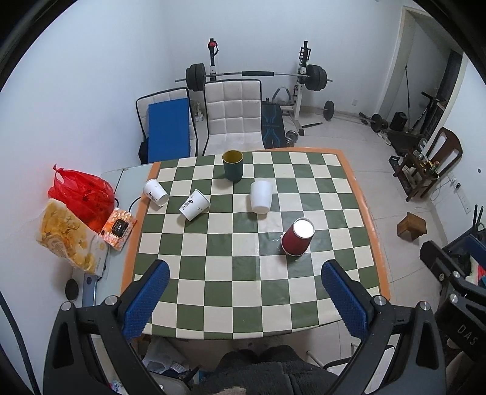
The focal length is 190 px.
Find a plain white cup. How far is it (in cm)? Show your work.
Location: (260, 190)
Opposite edges: (261, 180), (261, 214)
Size in pixels = 214 - 180 = 34 px
True size: about 10.9 cm
Depth = focal length * true size / size in pixels = 190 * 10.9 / 34 = 60.9 cm
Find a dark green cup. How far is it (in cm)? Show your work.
Location: (231, 158)
Opposite edges: (232, 150), (233, 181)
Size in pixels = sqrt((233 - 232)^2 + (181 - 150)^2) = 31 px
True size: about 11.5 cm
Depth = focal length * true size / size in pixels = 190 * 11.5 / 31 = 70.5 cm
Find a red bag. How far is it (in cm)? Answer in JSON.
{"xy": [87, 195], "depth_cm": 50.4}
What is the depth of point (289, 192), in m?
0.663
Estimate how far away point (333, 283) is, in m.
0.092
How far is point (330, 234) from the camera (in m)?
0.568
